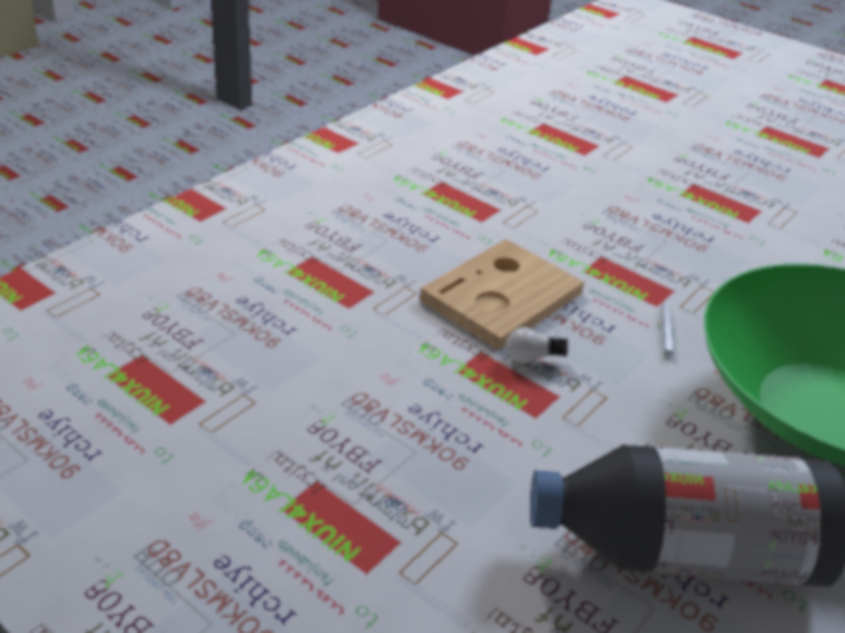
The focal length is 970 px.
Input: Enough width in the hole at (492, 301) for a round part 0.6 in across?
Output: yes
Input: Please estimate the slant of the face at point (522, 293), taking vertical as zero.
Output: 90°
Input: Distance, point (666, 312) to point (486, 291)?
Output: 5.1 in
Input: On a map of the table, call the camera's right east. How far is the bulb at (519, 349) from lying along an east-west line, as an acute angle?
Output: 1°
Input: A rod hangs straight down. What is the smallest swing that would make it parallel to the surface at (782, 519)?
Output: 49°
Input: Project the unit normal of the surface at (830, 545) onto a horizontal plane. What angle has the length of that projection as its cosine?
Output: 29°
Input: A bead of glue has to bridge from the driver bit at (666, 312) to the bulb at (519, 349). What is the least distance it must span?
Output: 2.7 in
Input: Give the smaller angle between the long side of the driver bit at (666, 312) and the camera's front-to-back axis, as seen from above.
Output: 6°
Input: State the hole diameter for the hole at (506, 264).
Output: 0.8 in
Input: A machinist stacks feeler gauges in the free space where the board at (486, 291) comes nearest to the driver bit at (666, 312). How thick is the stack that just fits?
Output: 2.2 in
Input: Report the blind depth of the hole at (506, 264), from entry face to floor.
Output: 0.3 in
